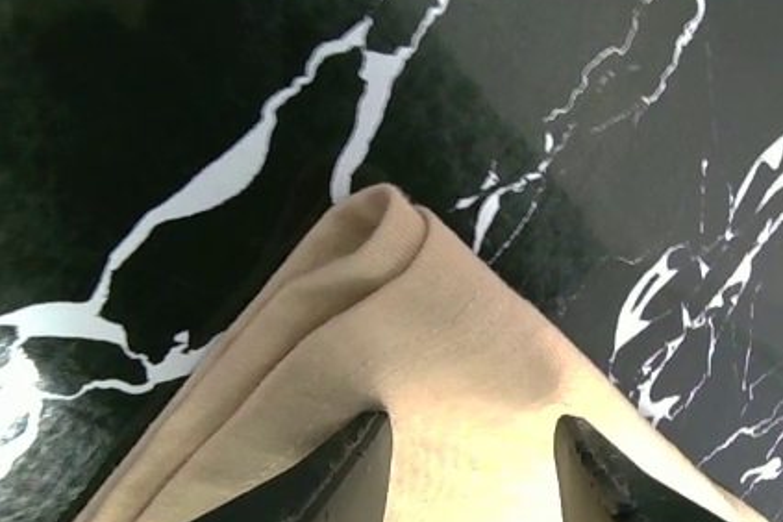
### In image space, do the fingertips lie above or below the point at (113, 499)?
above

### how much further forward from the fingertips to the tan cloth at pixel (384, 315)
7 mm

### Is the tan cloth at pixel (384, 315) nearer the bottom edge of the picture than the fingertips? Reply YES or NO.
NO

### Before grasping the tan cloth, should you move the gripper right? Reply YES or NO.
NO

